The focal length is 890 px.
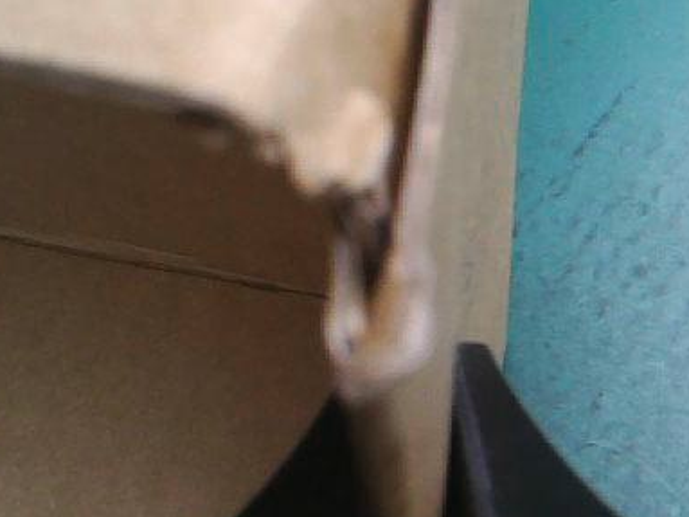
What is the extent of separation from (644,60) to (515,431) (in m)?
0.209

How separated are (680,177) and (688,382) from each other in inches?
2.39

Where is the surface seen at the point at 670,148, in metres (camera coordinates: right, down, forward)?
(0.097, -0.033, 0.259)

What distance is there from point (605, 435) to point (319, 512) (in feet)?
0.552

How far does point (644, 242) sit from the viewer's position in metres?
0.250

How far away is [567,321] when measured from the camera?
24.7cm

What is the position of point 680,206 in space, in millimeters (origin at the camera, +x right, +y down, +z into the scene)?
(97, -15, 252)

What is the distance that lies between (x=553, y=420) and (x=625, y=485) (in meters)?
0.023

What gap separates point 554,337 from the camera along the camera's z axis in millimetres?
246

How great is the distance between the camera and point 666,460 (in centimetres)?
22.8

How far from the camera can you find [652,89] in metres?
0.268

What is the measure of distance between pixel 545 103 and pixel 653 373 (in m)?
0.090

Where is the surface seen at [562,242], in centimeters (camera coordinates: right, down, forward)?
(6.3, -0.5, 25.6)

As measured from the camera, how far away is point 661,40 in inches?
10.76

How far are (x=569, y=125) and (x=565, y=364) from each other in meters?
0.076

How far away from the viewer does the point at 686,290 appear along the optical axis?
243 mm

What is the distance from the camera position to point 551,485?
0.280ft

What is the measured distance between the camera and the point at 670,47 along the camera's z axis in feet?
0.892
